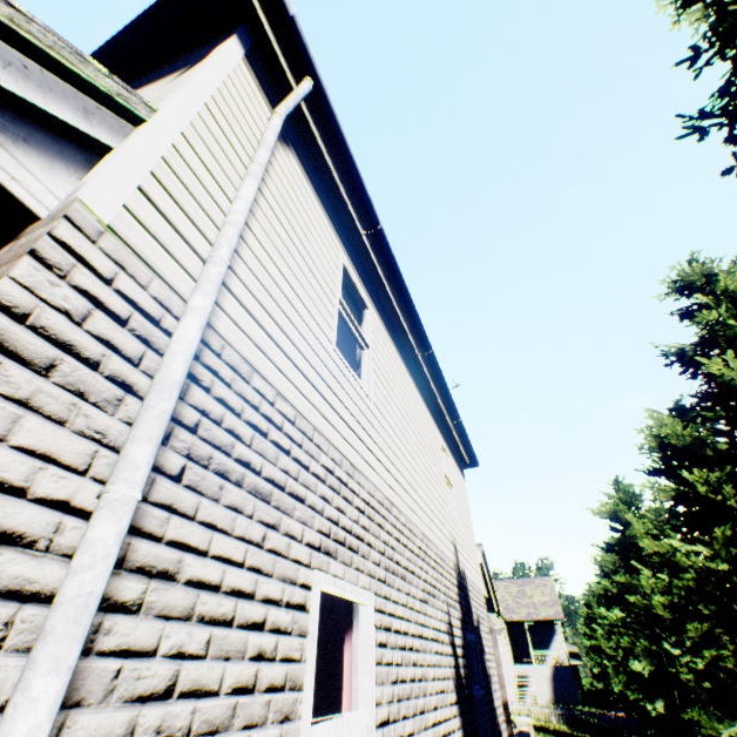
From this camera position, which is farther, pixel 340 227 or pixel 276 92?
pixel 340 227

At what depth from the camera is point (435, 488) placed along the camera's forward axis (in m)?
6.58

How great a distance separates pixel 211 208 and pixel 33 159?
0.87 metres

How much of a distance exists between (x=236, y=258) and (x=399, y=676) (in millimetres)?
3648

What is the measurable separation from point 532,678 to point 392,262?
41.7 metres

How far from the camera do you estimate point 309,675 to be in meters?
2.08

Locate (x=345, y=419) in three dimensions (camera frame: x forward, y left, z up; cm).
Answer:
(349, 21, -47)

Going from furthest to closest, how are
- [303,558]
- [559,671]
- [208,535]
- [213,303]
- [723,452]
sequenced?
[559,671] > [723,452] > [303,558] > [213,303] > [208,535]

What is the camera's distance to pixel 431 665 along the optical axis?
4.08 m

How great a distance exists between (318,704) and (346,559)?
6.31 ft

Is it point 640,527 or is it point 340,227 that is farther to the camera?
point 640,527

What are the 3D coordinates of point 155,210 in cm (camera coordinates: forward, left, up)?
(186, 105, 78)

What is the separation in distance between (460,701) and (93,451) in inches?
227

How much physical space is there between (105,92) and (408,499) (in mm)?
4616

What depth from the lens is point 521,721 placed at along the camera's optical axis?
418 inches

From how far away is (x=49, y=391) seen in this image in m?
1.22

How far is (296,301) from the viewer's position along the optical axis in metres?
3.11

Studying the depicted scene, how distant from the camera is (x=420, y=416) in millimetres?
6855

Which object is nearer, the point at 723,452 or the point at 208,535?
the point at 208,535

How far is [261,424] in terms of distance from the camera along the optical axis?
7.37 ft

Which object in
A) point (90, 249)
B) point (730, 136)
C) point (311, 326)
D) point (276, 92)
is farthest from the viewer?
point (730, 136)

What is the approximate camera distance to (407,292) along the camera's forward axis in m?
6.04

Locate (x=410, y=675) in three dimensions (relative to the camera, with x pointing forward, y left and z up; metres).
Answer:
(3.46, -0.39, -2.85)
